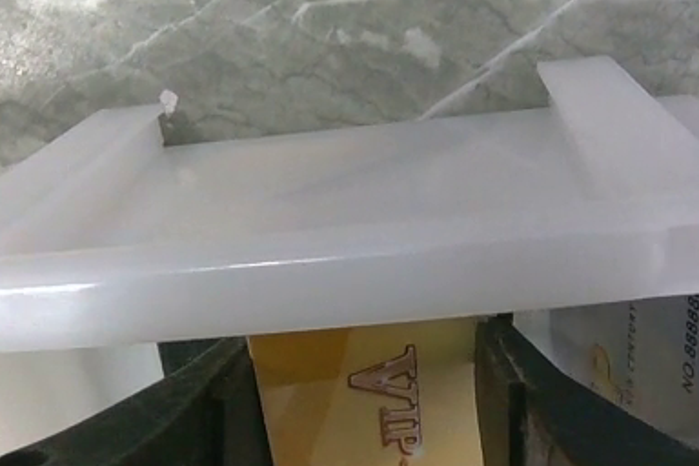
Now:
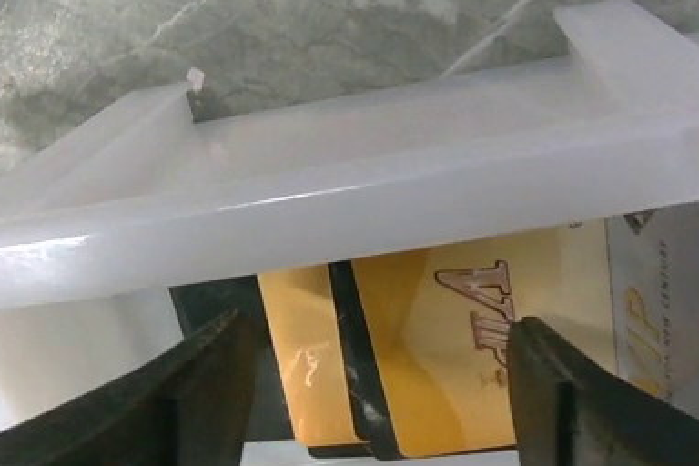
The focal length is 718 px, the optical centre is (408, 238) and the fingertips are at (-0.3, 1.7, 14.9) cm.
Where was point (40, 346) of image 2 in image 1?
out of view
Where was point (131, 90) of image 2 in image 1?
[100, 108]
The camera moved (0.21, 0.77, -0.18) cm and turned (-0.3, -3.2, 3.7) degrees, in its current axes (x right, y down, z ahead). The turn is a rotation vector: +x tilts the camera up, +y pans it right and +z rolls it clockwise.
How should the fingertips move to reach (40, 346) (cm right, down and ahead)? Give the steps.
Match in image 1: out of view, so can't triangulate
Estimated depth ≈ 14.9 cm
Right of the camera = (x - centre x) · depth / focal length = (40 - 408) · 14.9 / 718 = -7.6 cm
Down from the camera = (y - centre y) · depth / focal length = (346 - 238) · 14.9 / 718 = 2.2 cm
From the fingertips = (right, down, depth) - fingertips = (-7.6, 2.2, 14.9) - (-0.3, 1.7, 14.9) = (-7.3, 0.5, 0.0) cm
Between the fingers? no
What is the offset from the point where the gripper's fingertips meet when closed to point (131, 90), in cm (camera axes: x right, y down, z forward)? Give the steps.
Match in image 1: (100, 108)
Lens distortion: small
Without the rotation = (100, 108) rotated by (0.3, 3.2, -3.7) degrees = (139, 125)
Parallax in y = 125 - 90 = 35 px
Pixels from centre = 125 - 238 = -113 px
Depth = (focal length · move down - pixels from centre · move ahead) / parallax = (718 · 0.77 - (-113) · (-0.18)) / 35 = (552.86 - 20.34) / 35 = 532.52 / 35 = 15.2 cm
Right of the camera = (x - centre x) · depth / focal length = (131 - 408) · 15.2 / 718 = -5.9 cm
Down from the camera = (y - centre y) · depth / focal length = (90 - 238) · 15.2 / 718 = -3.1 cm
From the fingertips = (right, down, depth) - fingertips = (-5.9, -3.1, 15.2) - (-0.3, 1.7, 14.9) = (-5.6, -4.8, 0.3) cm
Between the fingers? no
